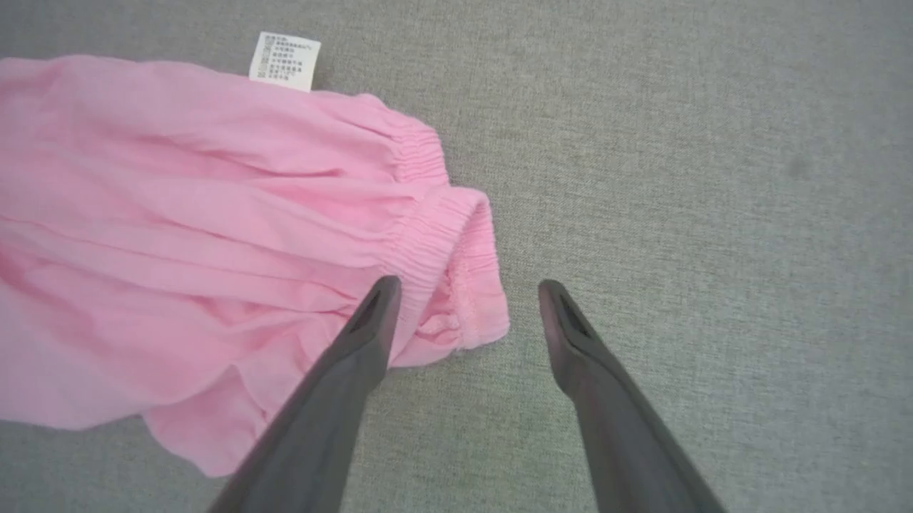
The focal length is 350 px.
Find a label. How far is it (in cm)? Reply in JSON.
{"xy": [284, 60], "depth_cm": 14.2}
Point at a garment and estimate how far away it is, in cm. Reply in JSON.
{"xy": [179, 250], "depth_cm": 12.9}
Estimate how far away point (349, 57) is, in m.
0.159
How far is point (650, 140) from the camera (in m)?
0.147
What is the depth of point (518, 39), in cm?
15.8
